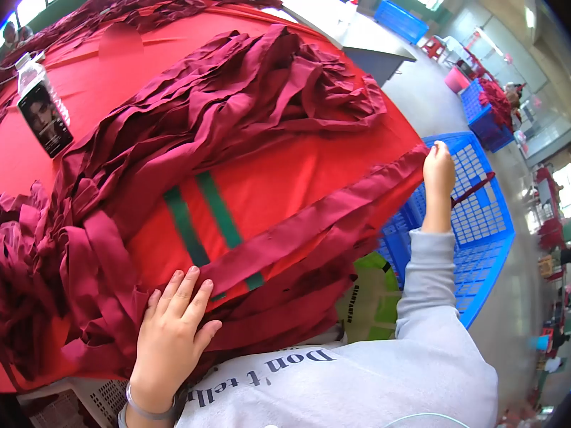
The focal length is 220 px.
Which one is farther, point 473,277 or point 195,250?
point 473,277

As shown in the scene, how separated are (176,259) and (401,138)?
49.5cm

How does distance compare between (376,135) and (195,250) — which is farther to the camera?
(376,135)

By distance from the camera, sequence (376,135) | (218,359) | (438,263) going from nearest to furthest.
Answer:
(218,359)
(438,263)
(376,135)

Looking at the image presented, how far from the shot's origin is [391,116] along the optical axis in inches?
17.29

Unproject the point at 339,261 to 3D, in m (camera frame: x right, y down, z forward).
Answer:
(0.104, 0.091, 0.407)

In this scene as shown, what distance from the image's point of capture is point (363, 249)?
463 mm

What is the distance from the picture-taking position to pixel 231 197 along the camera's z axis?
301 millimetres

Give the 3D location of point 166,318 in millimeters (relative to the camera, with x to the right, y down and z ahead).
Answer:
(-128, 112, 190)

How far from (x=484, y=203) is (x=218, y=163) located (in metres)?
1.661

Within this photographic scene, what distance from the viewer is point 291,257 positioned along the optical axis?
28.9 centimetres

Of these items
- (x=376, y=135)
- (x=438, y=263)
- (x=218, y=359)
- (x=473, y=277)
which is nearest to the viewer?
(x=218, y=359)

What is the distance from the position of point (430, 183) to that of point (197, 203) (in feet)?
1.210

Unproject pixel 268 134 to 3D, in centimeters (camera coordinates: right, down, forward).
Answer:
(-2.7, -12.8, 34.0)

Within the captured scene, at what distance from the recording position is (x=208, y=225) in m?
0.278

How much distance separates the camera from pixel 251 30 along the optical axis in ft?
1.490

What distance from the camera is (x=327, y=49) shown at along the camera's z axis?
495mm

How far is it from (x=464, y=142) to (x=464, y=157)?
0.110 metres

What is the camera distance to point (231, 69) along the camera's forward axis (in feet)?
1.100

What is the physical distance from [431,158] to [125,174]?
1.593 ft

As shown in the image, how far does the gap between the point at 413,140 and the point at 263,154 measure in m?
0.371

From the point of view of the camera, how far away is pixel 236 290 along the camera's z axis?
0.260 m

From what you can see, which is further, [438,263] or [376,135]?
[376,135]
